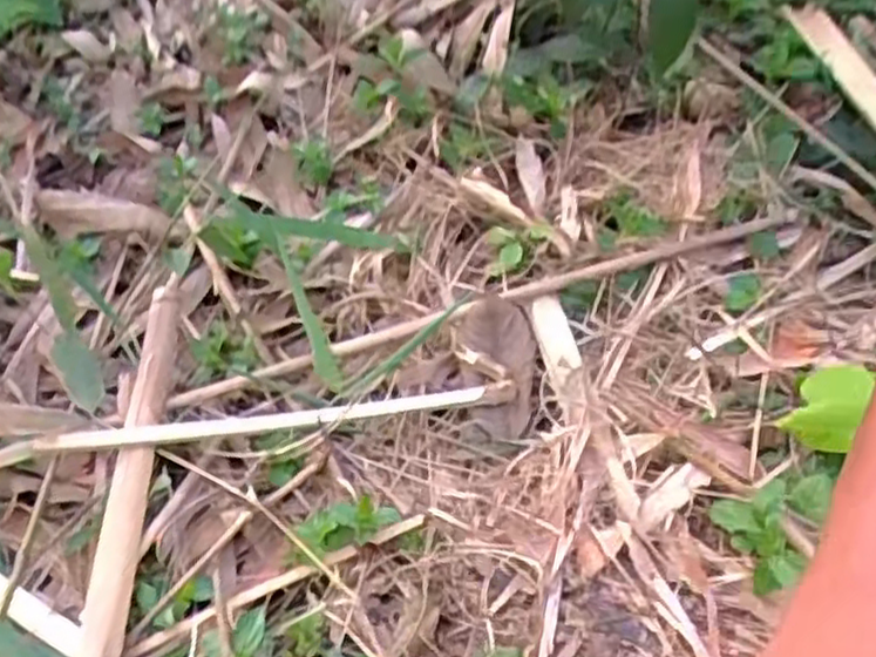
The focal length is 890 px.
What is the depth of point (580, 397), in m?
0.780
